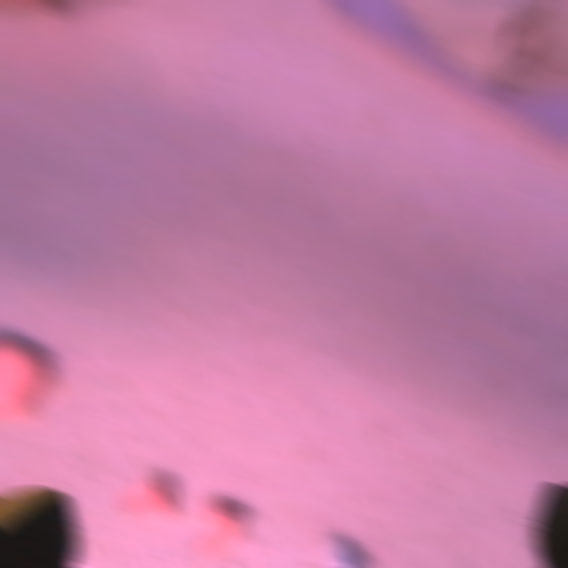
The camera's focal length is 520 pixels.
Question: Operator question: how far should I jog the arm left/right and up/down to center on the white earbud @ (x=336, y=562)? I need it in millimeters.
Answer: 18mm to the right / 162mm down

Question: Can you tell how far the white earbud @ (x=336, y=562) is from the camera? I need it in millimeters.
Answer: Roughly 271mm

